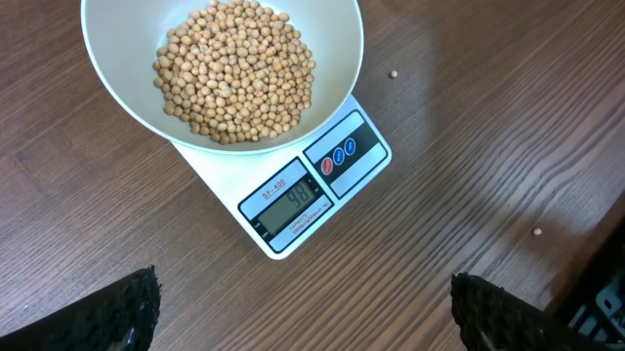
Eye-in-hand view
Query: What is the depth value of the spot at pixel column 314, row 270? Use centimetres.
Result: 28.9
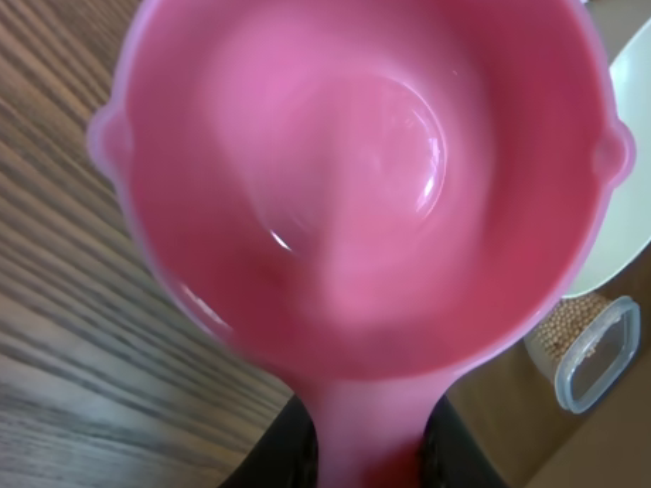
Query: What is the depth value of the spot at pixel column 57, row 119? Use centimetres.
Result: 18.3
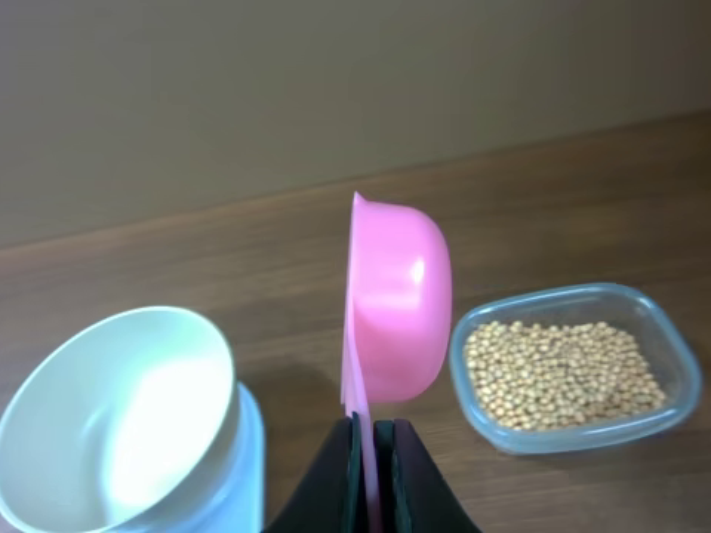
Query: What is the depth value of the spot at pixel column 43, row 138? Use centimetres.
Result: 55.1
